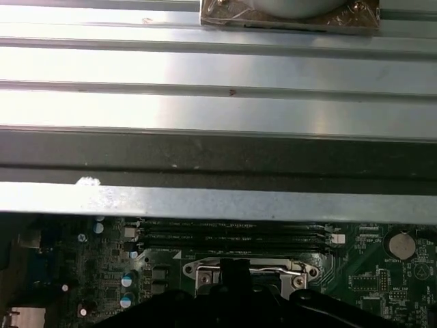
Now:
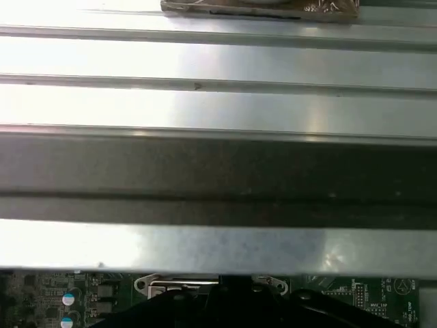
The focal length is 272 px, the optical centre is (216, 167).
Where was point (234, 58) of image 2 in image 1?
[265, 67]
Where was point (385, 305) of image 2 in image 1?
[406, 289]
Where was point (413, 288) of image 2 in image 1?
[431, 273]
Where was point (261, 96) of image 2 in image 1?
[290, 101]
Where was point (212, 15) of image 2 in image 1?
[246, 28]
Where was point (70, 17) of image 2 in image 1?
[118, 31]
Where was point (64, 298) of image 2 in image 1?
[123, 280]
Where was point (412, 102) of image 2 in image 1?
[428, 107]
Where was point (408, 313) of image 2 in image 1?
[427, 296]
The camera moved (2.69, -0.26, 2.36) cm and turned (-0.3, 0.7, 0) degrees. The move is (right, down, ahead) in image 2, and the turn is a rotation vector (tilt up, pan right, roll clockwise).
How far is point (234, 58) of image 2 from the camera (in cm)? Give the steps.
Same point in image 1: (265, 67)
Lens distortion: small
Without the rotation = (265, 67) rotated by (0.3, -0.7, 0) degrees = (262, 66)
Disparity in x = 262 - 234 = 28 px
Pixels from centre = 262 - 216 = 46 px
Depth = (focal length * move right - pixels from centre * move ahead) / disparity = (272 * 2.69 - 46 * 2.36) / 28 = (731.68 - 108.56) / 28 = 623.12 / 28 = 22.3 cm
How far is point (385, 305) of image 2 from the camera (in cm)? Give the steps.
Same point in image 1: (406, 289)
Lens distortion: small
Without the rotation = (406, 289) rotated by (0.3, -0.7, 0) degrees = (401, 286)
Disparity in y = 286 - 305 = -19 px
Pixels from centre = 286 - 167 = 119 px
Depth = (focal length * move down - pixels from centre * move ahead) / disparity = (272 * (-0.26) - 119 * 2.36) / (-19) = (-70.72 - 280.84) / (-19) = -351.56 / (-19) = 18.5 cm
